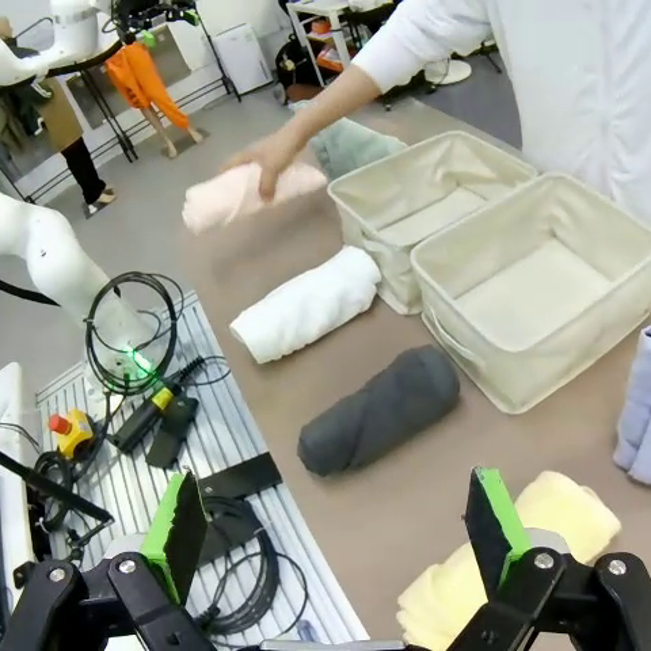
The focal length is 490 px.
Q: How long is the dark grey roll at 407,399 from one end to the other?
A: 8.4 inches
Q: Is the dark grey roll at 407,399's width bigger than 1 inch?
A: Yes
